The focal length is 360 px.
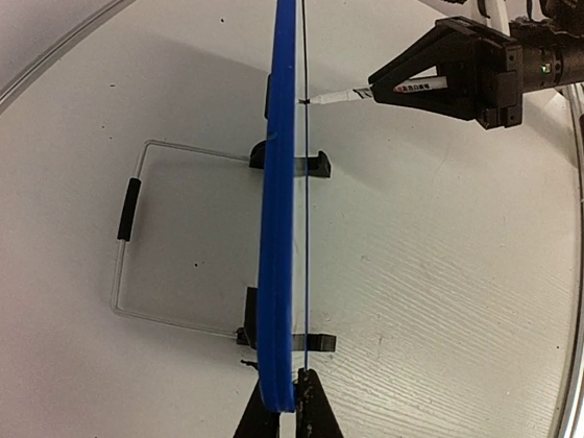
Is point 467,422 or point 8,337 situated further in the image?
point 467,422

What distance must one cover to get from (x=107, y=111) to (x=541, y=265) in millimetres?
510

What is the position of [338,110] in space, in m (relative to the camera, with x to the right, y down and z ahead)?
(0.051, -0.118, 0.372)

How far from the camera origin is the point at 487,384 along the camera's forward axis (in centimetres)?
27.7

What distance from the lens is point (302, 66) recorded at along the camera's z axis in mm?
391

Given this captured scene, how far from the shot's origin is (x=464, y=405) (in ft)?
0.875

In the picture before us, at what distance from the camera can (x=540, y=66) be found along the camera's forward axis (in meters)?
0.207

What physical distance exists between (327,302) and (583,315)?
331 mm

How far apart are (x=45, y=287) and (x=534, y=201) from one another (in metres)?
0.537

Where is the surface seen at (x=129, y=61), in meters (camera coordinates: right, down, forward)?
(-0.189, -0.181, 0.354)

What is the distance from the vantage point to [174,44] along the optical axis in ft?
1.232

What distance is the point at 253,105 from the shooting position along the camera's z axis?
0.355m

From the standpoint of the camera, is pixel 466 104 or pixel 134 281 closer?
pixel 466 104

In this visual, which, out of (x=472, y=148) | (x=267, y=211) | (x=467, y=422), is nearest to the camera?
(x=267, y=211)

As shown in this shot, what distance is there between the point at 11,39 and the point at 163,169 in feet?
1.105

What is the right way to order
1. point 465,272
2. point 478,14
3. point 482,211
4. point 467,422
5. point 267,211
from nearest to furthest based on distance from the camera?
point 267,211 → point 478,14 → point 467,422 → point 465,272 → point 482,211

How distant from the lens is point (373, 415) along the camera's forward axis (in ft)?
0.833

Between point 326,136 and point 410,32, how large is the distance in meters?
0.270

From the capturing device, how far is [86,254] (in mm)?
264

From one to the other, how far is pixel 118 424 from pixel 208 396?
0.248 feet

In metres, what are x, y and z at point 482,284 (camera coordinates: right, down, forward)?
(0.191, 0.067, 0.319)

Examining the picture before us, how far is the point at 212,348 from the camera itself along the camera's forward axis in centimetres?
25.6

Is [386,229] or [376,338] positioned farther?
[386,229]
